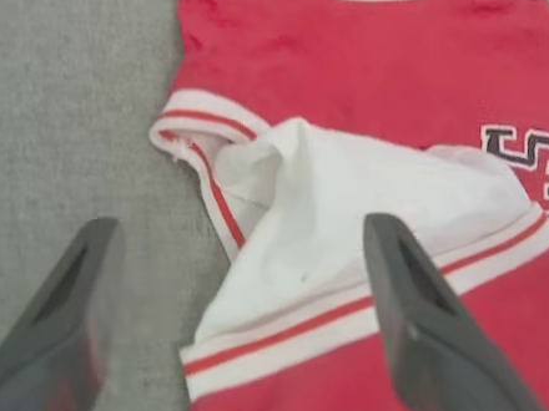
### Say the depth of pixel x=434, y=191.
21.3 centimeters

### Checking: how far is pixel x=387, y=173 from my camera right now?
20.5 centimeters

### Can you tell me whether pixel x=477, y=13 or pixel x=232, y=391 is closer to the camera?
pixel x=232, y=391

